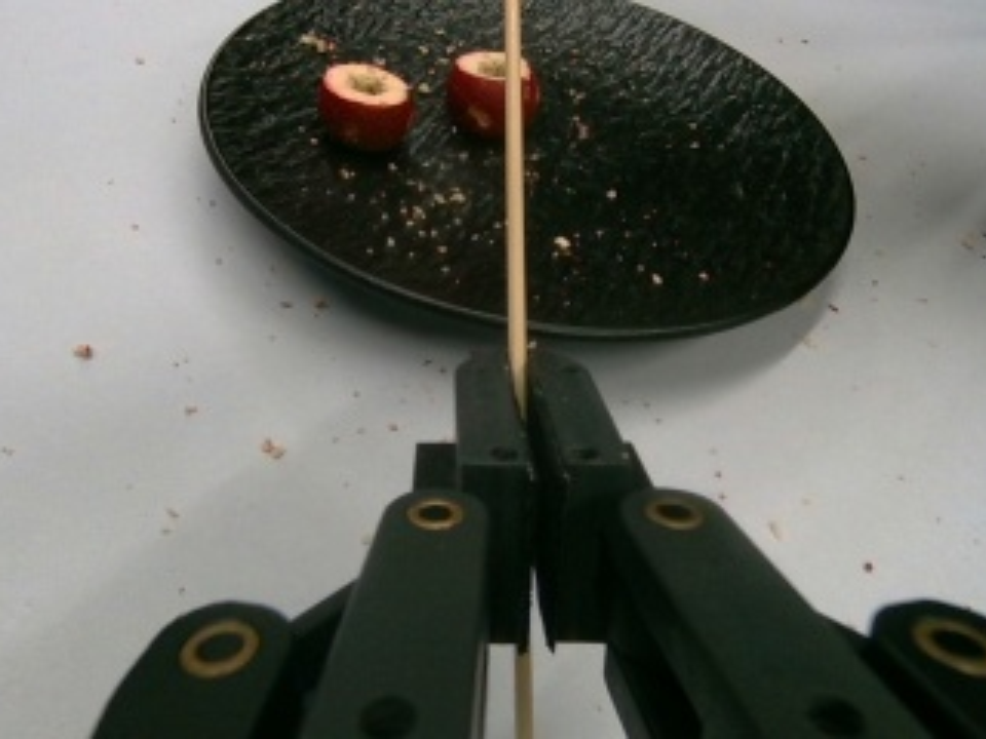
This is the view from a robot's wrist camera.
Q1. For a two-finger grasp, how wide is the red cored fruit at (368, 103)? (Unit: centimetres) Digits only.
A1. 2.9

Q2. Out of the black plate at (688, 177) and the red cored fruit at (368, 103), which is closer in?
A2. red cored fruit

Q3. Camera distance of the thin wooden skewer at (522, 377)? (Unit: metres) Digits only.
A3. 0.093

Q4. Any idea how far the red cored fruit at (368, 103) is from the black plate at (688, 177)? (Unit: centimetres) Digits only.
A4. 11.0

